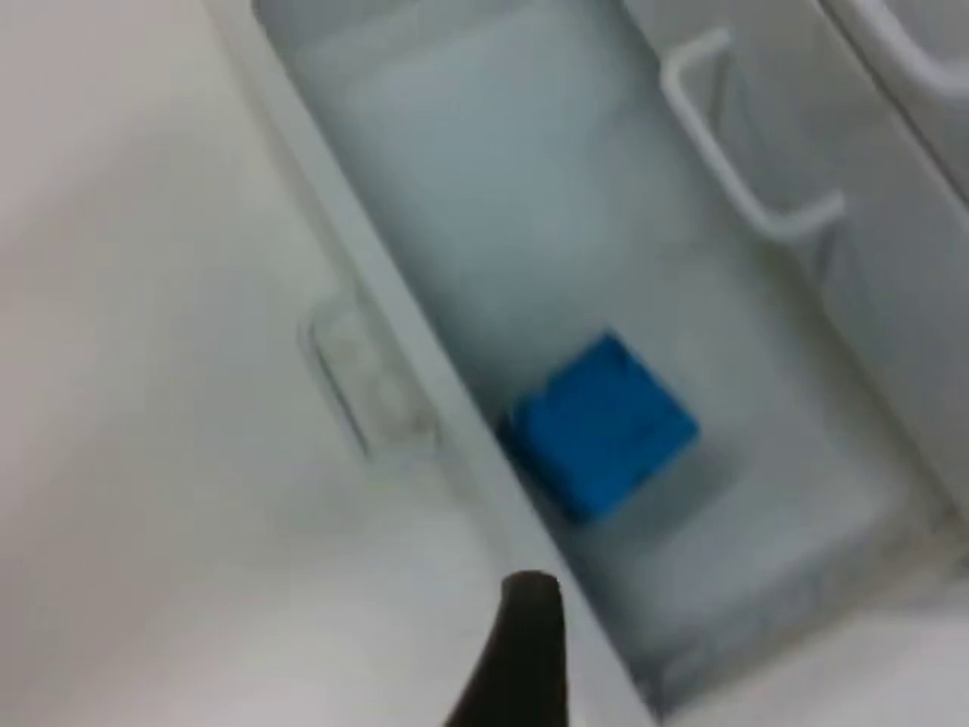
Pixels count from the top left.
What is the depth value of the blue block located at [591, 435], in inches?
roughly 12.4 in

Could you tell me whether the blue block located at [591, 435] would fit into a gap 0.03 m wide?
no

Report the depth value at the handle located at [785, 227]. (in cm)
roughly 27.3 cm

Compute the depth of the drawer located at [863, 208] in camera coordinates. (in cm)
roughly 26.8 cm

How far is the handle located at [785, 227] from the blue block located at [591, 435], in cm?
roughly 9.2 cm

